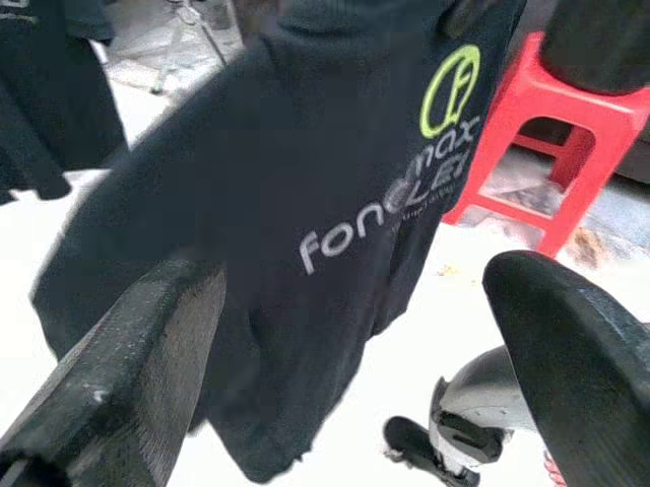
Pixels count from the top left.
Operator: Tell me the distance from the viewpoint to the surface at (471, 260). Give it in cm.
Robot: approx. 106.4cm
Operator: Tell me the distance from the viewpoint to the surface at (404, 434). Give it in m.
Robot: approx. 0.771m
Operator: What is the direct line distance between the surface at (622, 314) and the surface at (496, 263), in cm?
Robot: approx. 3.5cm
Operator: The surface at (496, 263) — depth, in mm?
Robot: approx. 102mm
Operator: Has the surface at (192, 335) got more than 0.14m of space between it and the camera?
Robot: no
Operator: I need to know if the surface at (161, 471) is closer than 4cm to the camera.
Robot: no
